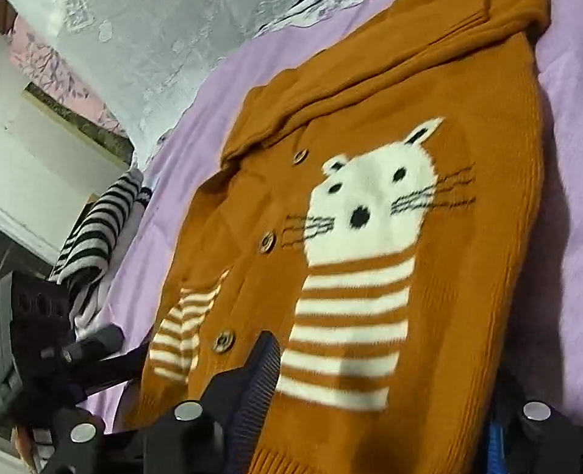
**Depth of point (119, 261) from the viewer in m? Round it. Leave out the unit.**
0.52

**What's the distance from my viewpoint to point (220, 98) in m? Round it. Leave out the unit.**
0.64

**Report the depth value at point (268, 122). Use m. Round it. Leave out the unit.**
0.32

